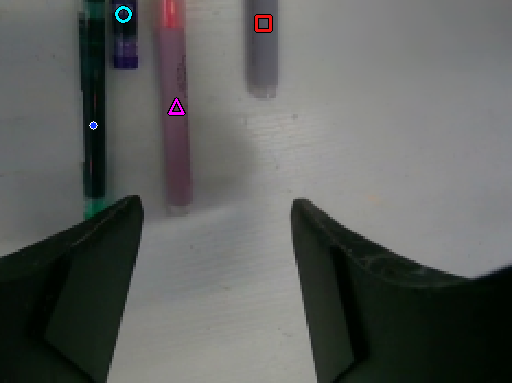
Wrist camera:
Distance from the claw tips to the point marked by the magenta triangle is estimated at 0.044 m.
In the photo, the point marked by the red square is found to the right of the gripper.
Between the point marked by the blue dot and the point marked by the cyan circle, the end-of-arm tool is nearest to the point marked by the blue dot.
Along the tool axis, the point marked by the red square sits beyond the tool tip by 0.054 m.
